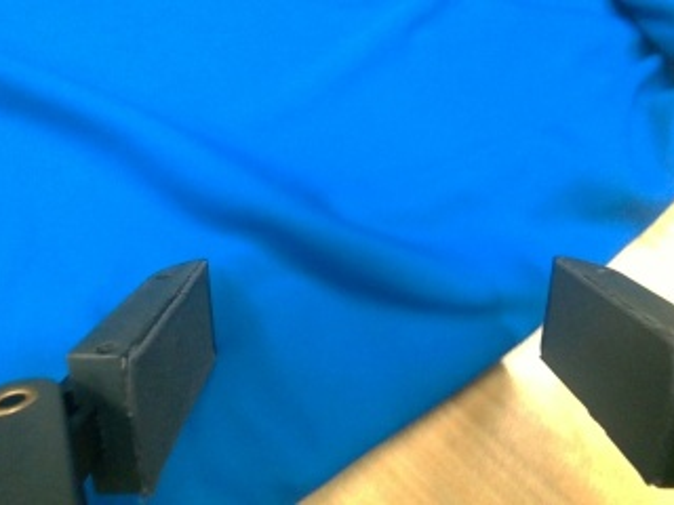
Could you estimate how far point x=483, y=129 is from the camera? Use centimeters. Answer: 14.7 centimeters, roughly.
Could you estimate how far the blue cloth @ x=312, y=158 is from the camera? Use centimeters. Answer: 14.0 centimeters, roughly.
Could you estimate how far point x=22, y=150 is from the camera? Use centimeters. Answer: 13.1 centimeters, roughly.
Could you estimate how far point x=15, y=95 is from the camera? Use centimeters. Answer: 13.0 centimeters, roughly.
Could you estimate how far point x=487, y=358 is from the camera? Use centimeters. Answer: 10.8 centimeters, roughly.
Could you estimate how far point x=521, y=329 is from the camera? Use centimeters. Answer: 11.2 centimeters, roughly.
